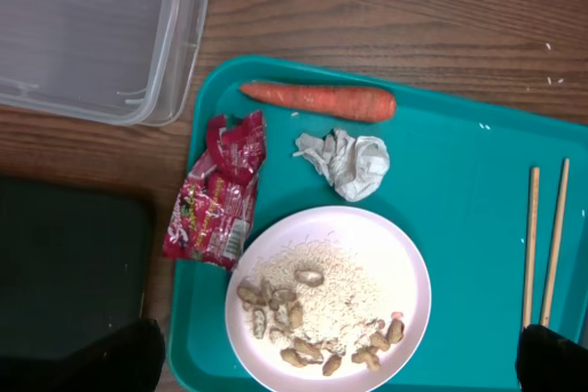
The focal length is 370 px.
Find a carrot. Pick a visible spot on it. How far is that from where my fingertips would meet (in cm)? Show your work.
Where the fingertips would meet: pixel (337, 338), depth ≈ 9.5 cm
Carrot: pixel (361, 103), depth ≈ 30.6 cm
Forward = object depth - fingertip depth = 30.6 - 9.5 = 21.1 cm
Right of the fingertips ≈ 1.8 cm
Down from the fingertips ≈ -11.8 cm
Straight-line distance = √(forward² + right² + down²) = √(21.1² + 1.8² + (-11.8)²) = 24.2 cm
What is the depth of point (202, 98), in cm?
29.7
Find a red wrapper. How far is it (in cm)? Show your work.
Position in the image: (211, 221)
Edge pixels: (200, 260), (241, 121)
Apparent span = √((241 - 200)² + (260 - 121)²) = 145 px
Actual span ≈ 11.7 cm
Depth = focal length · actual span / apparent span = 370 · 11.7 / 145 = 29.9 cm
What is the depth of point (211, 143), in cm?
28.7
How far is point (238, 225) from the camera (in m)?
0.306
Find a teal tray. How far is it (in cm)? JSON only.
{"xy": [451, 195], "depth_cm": 36.1}
